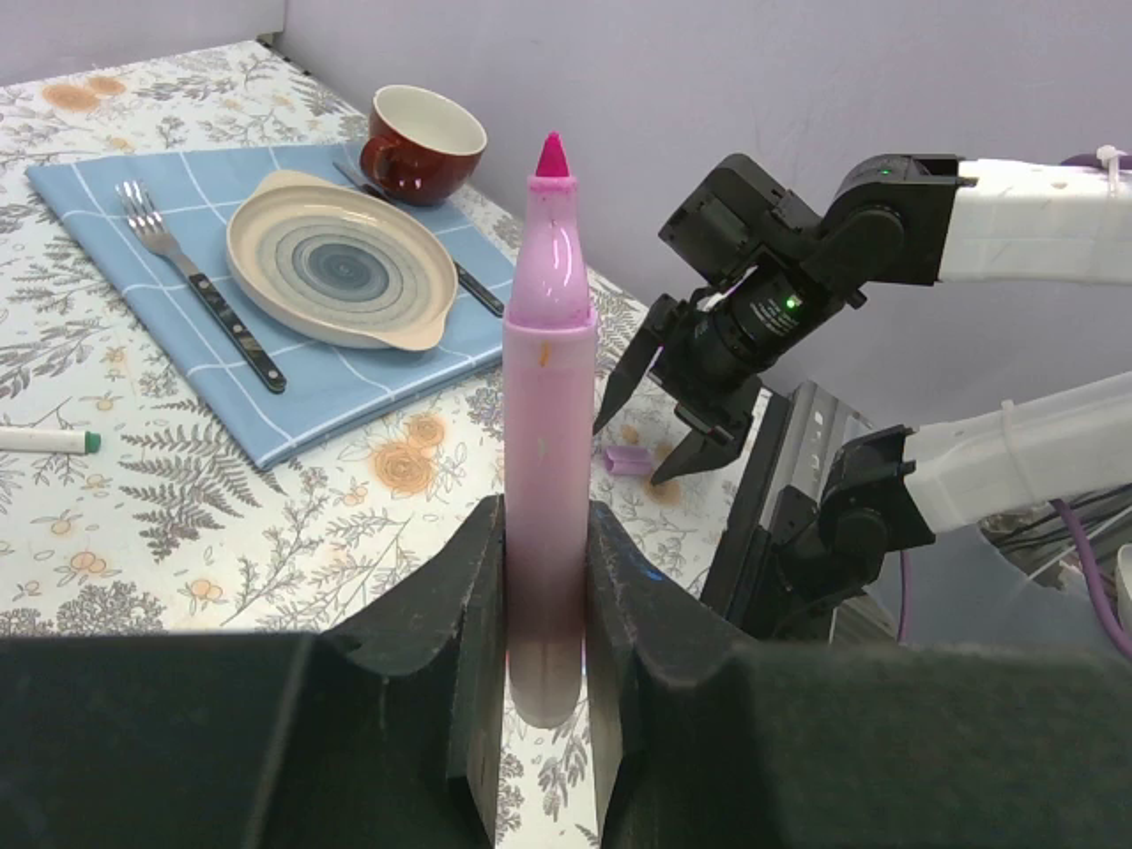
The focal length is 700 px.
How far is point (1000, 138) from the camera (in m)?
0.585
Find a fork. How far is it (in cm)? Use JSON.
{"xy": [144, 216], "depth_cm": 52.6}
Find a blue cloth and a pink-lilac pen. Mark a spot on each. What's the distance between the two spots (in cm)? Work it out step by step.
Blue cloth: at (340, 388), depth: about 50.2 cm
Pink-lilac pen: at (552, 317), depth: about 9.9 cm
Offset in the image plane: about 15.4 cm
Depth offset = 50.2 - 9.9 = 40.3 cm
Distance = sqrt(offset in the image plane^2 + depth offset^2) = sqrt(15.4^2 + 40.3^2) = 43.1 cm
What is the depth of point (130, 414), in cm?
42.7
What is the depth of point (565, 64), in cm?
70.0
